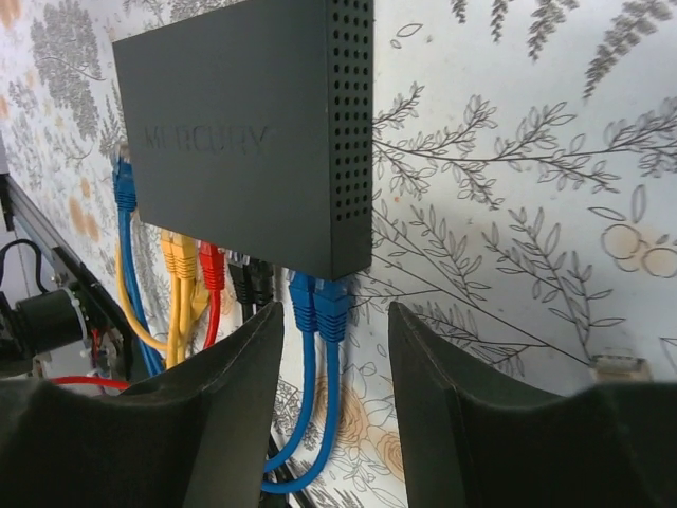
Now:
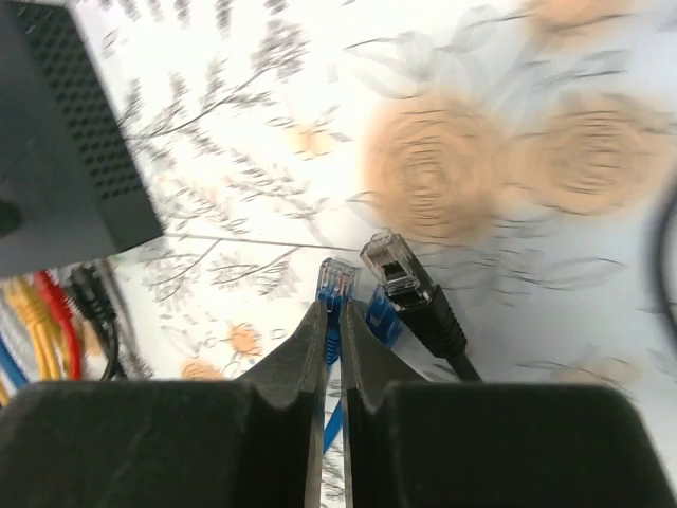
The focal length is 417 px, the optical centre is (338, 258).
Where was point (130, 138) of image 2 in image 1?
[381, 142]
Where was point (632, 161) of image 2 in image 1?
out of view
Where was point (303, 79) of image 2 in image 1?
out of view
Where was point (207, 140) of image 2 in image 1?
[486, 188]
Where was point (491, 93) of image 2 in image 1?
out of view
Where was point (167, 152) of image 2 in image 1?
[421, 177]
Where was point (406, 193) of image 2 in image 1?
out of view
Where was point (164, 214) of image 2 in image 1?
[382, 233]
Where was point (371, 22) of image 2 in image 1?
out of view
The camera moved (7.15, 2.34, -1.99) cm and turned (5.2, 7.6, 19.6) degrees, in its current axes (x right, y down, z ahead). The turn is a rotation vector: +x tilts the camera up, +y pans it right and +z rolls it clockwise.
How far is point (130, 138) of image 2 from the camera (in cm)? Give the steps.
Same point in image 1: (381, 142)
Lens distortion: small
Without the rotation = (381, 142) rotated by (-5.2, -7.6, -19.6) degrees = (292, 183)
Shift in x = 292 − 130 = 162 px
Pixels from centre = 292 − 338 = -46 px
Depth = (focal length × move right − pixels from centre × move ahead) ÷ shift = (417 × 7.15 − (-46) × (-1.99)) ÷ 162 = (2981.55 − 91.54) ÷ 162 = 2890.01 ÷ 162 = 17.8 cm
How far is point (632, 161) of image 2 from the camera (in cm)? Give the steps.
Same point in image 1: out of view, so can't triangulate
Depth by eye ≈ 9.9 cm
